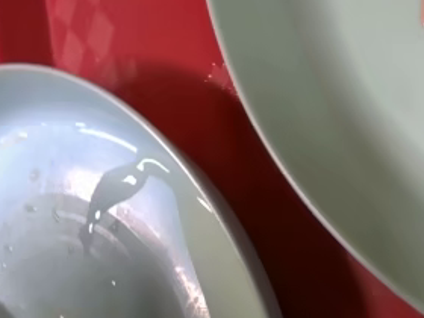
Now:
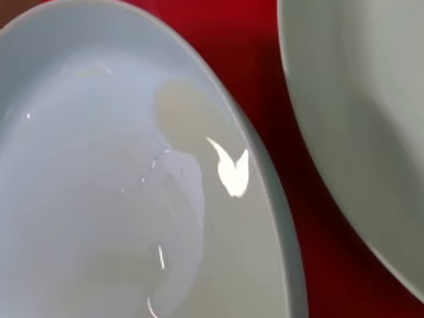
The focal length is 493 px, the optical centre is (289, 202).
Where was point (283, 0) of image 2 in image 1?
out of view
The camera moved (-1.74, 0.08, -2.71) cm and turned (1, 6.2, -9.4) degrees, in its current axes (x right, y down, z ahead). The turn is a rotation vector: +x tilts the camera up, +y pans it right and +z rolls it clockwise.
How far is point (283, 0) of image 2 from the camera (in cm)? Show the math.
In image 1: out of view, so can't triangulate
Depth ≈ 11.9 cm
